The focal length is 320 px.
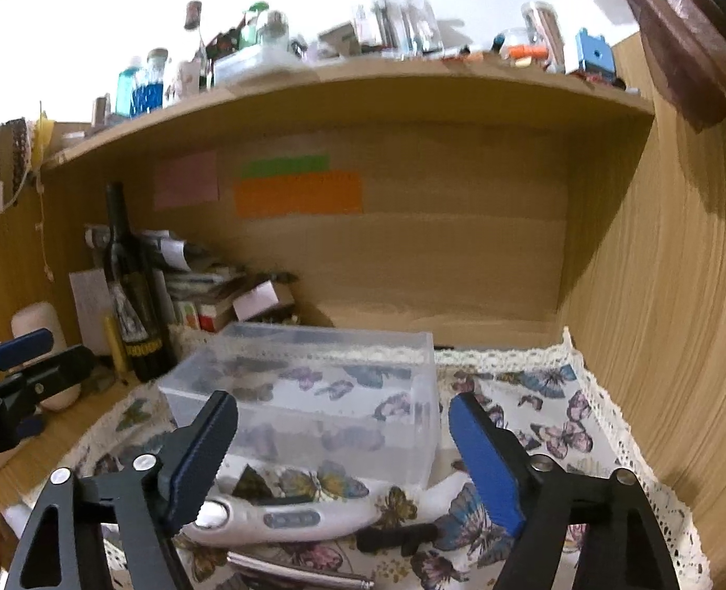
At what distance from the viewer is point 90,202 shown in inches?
15.53

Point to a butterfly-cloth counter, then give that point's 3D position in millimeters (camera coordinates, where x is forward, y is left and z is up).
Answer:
(580, 417), at (299, -262, -139)

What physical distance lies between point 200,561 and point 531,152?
1.955ft

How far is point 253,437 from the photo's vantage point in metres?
0.253

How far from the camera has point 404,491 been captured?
237mm

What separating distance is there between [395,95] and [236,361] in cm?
39.3

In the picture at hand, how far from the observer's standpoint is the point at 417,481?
240mm

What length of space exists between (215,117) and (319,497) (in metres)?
0.384

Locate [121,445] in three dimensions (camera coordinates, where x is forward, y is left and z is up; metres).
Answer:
(0.247, 0.258, -0.159)

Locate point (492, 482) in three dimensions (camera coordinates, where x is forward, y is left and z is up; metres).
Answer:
(0.072, -0.036, -0.050)

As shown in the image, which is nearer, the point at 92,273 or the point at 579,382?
the point at 579,382

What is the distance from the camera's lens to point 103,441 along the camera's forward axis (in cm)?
24.5

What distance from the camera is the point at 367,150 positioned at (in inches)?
17.00

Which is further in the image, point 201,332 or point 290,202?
point 290,202

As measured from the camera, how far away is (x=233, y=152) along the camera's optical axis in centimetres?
45.3

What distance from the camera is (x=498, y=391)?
1.189 ft

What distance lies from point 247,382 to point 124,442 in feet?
0.594

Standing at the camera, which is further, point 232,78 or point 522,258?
point 522,258

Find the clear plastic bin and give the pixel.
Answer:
(319, 386)
